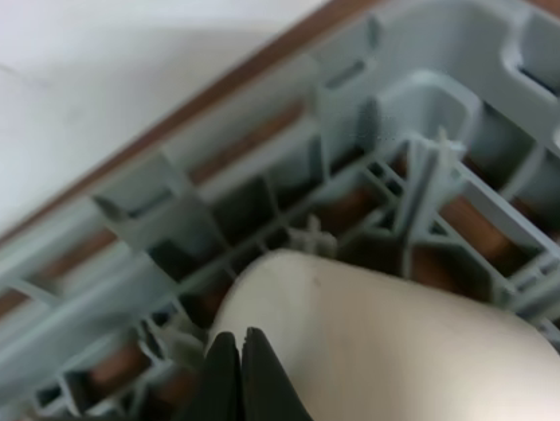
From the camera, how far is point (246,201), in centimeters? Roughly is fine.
Around 20 cm.

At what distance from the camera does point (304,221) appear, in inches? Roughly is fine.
9 in from the camera.

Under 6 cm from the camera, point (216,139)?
no

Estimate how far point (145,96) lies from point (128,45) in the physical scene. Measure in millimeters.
About 38 mm apart.

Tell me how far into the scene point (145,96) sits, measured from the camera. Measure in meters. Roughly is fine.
I'd estimate 0.27 m.

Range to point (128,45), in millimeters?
I'd estimate 234 mm.

